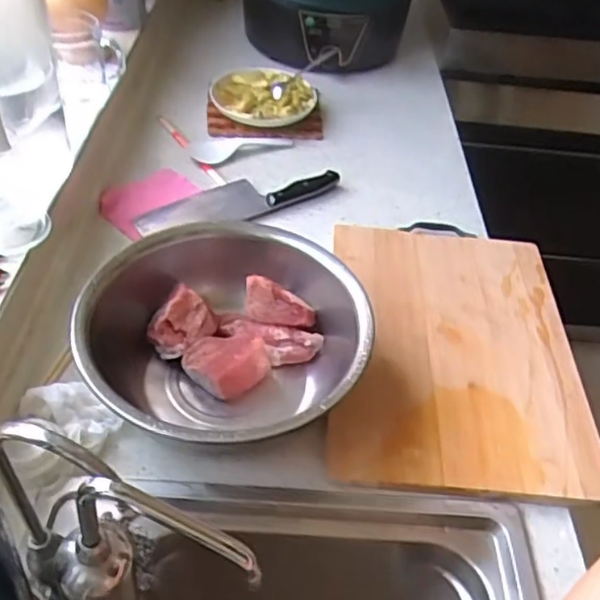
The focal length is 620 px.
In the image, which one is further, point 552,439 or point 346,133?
point 346,133

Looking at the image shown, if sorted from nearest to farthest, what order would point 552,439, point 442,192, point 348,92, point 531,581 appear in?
1. point 531,581
2. point 552,439
3. point 442,192
4. point 348,92

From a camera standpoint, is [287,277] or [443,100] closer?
[287,277]

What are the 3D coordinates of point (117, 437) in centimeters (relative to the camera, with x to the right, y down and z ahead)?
(-17.5, 13.1, 59.5)

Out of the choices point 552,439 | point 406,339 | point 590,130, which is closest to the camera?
point 552,439

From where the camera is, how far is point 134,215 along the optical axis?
33.96 inches

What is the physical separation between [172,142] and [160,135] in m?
0.03

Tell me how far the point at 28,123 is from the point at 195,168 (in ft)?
0.89

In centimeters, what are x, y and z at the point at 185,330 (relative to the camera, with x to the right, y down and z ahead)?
(-11.9, 3.2, 65.0)

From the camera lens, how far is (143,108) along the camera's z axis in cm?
105.5

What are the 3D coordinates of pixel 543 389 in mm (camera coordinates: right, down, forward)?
(263, 97, 673)

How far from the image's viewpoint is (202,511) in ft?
1.82

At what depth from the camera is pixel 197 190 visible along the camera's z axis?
2.904 ft

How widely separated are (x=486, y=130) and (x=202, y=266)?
0.98m

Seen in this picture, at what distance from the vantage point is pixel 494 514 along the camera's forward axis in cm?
56.7

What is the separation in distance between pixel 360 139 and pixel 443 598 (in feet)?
2.30

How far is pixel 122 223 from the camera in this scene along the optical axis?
84.6 centimetres

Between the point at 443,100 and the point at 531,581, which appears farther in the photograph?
the point at 443,100

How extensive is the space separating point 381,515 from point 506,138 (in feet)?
3.68

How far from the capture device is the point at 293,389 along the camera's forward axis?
0.67 m

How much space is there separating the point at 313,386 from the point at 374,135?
0.53 metres

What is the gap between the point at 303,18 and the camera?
105.9 centimetres

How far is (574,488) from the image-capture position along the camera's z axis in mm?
583
